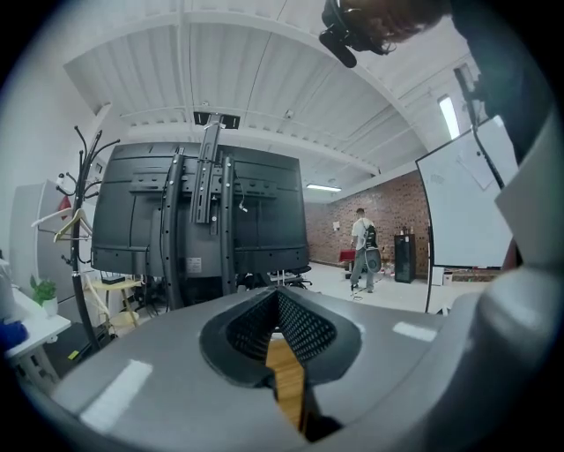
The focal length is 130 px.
Operator: What is the Euclidean distance between the spot at pixel (324, 125) and the spot at pixel (400, 248) in meters? Just the number.
Robot: 2.69
Operator: Which one's further back, the spot at pixel (324, 125) or the spot at pixel (265, 212)?
Robot: spot at pixel (324, 125)
Operator: From where the camera is, is the spot at pixel (328, 159) the more distant one compared to the spot at pixel (370, 282)? Write 1 for yes and 0 for no.
Robot: 1
Operator: What's the camera's distance to the spot at pixel (344, 124) in meters? Just the number.
Robot: 1.62
